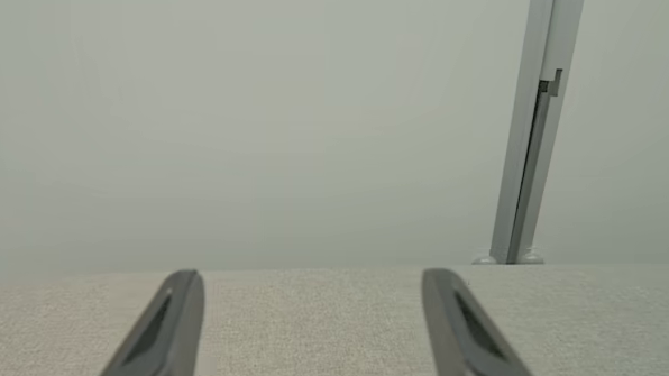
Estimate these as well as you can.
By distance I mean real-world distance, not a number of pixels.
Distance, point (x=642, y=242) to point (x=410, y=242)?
33 cm
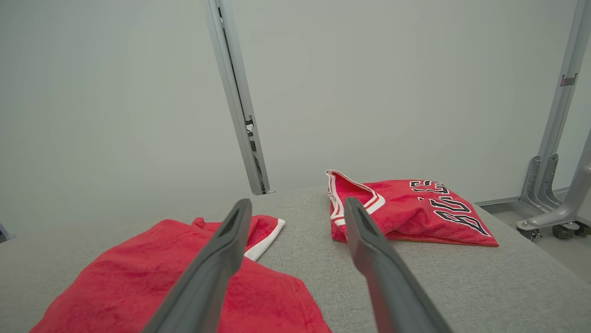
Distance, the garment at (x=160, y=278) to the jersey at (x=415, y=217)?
29 cm
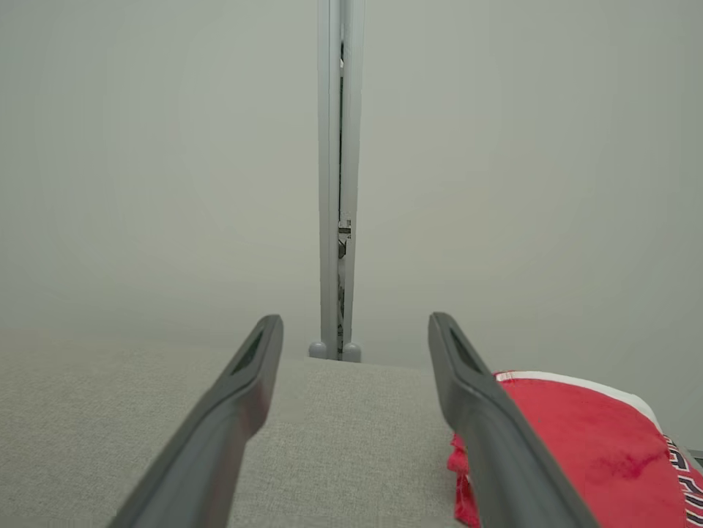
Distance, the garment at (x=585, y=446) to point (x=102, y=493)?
34 cm
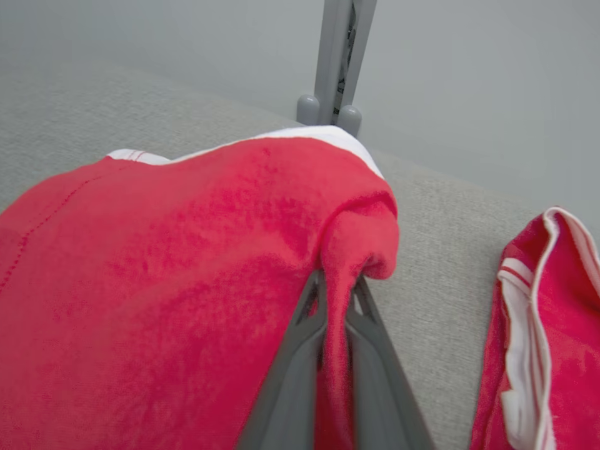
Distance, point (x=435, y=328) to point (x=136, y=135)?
25 cm
